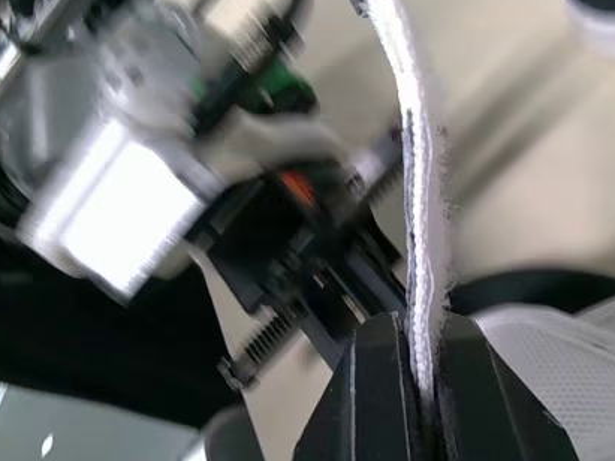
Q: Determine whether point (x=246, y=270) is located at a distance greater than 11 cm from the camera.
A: Yes.
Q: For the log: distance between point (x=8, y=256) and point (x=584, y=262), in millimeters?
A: 277 mm.
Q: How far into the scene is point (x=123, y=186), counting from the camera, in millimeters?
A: 138 mm.
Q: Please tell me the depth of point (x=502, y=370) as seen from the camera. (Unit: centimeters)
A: 7.1 cm.
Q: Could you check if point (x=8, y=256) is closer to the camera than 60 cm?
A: Yes.
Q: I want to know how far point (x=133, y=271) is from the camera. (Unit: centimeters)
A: 14.3 cm.
